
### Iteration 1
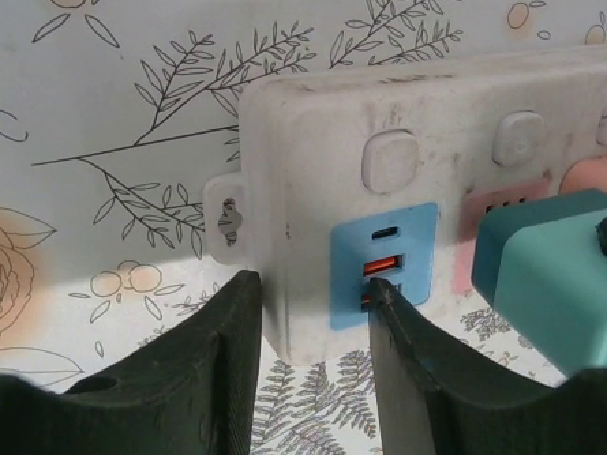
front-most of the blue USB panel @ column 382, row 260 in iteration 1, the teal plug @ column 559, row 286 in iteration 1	The teal plug

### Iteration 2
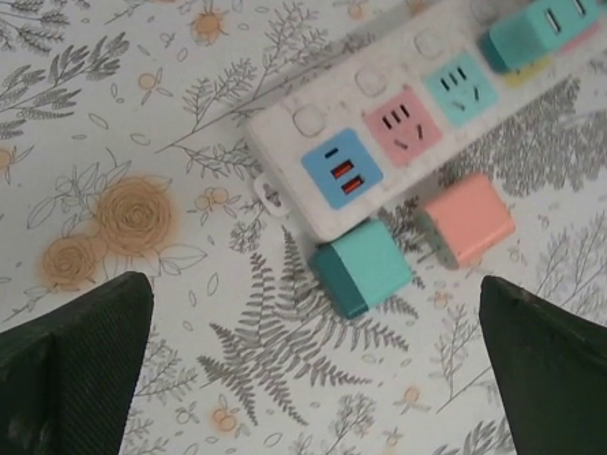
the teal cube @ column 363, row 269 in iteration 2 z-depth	11.3 inches
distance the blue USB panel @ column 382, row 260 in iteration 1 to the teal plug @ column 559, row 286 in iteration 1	1.9 inches
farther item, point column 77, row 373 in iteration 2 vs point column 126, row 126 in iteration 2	Point column 126, row 126 in iteration 2
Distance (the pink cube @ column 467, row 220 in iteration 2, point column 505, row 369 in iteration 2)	7.0 inches
